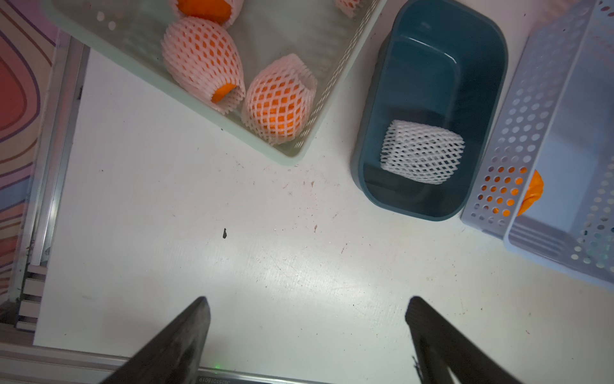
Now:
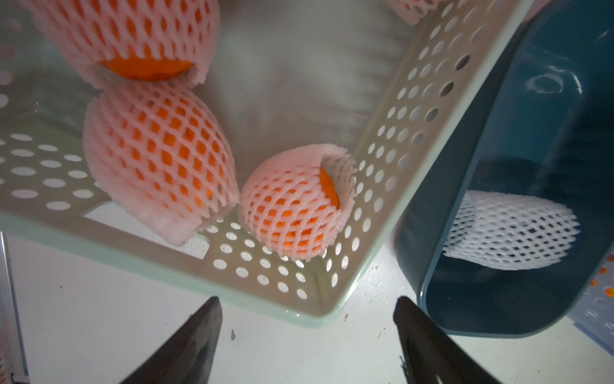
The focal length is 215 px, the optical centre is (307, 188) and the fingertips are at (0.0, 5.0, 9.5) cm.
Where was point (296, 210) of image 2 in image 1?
[283, 90]
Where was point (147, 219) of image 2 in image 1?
[196, 84]
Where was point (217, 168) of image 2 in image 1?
[234, 69]
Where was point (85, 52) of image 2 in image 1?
out of view
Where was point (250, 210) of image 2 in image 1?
[251, 99]
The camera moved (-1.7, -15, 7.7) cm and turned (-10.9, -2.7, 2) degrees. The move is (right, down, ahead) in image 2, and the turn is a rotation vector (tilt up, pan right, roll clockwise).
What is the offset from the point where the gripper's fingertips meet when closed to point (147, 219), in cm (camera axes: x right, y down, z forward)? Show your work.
In image 1: (196, 84)
Lens distortion: small, but non-square pixels can throw off triangulation
Depth ≈ 11.2 cm
Right of the camera = (x - centre x) × depth / focal length = (147 - 307) × 11.2 / 215 = -8.3 cm
Down from the camera = (y - centre y) × depth / focal length = (219 - 188) × 11.2 / 215 = 1.6 cm
From the fingertips = (right, down, depth) - fingertips = (-8.3, 1.6, 11.2) - (0.0, 5.0, 9.5) = (-8.3, -3.4, 1.7) cm
If I closed now, would that point be between the fingertips? no
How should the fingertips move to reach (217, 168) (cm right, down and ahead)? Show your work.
In image 1: (234, 69)
Lens distortion: small, but non-square pixels can throw off triangulation
Depth ≈ 12.8 cm
Right of the camera = (x - centre x) × depth / focal length = (217 - 307) × 12.8 / 215 = -5.4 cm
Down from the camera = (y - centre y) × depth / focal length = (168 - 188) × 12.8 / 215 = -1.2 cm
From the fingertips = (right, down, depth) - fingertips = (-5.4, -1.2, 12.8) - (0.0, 5.0, 9.5) = (-5.4, -6.2, 3.3) cm
If I closed now, would that point be between the fingertips? no
